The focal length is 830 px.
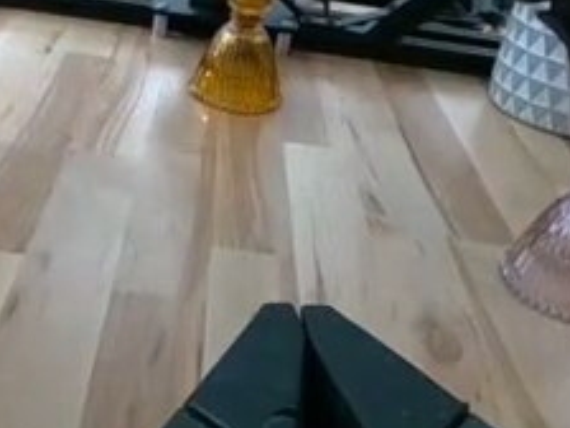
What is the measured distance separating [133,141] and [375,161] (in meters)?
0.17

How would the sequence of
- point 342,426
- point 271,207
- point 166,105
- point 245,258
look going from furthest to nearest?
point 166,105, point 271,207, point 245,258, point 342,426

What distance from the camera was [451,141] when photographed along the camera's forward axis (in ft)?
2.09

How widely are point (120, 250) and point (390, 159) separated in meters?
0.23

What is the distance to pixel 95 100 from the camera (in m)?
0.58

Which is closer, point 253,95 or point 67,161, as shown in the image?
point 67,161

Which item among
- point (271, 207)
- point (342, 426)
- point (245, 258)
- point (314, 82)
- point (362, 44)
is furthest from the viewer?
point (362, 44)

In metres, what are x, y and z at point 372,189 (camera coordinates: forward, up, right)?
(0.537, 0.016, 0.055)

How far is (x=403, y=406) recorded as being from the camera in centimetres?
7.7

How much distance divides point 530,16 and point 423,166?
0.661 ft

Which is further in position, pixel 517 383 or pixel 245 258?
pixel 245 258

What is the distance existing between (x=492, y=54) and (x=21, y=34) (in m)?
0.43

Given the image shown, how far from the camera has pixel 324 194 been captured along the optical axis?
51.7 cm

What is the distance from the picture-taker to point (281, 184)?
20.49 inches

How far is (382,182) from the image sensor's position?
552 millimetres

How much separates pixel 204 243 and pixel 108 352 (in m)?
0.11

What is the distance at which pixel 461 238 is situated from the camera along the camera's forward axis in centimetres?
50.4

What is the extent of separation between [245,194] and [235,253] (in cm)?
6.6

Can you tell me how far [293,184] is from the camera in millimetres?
524

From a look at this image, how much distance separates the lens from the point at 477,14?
2.753 ft

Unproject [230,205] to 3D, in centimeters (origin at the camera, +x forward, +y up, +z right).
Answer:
(48.5, 0.5, -3.3)

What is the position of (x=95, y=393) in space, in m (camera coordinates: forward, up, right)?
(0.328, -0.072, -0.077)

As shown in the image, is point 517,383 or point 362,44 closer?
point 517,383
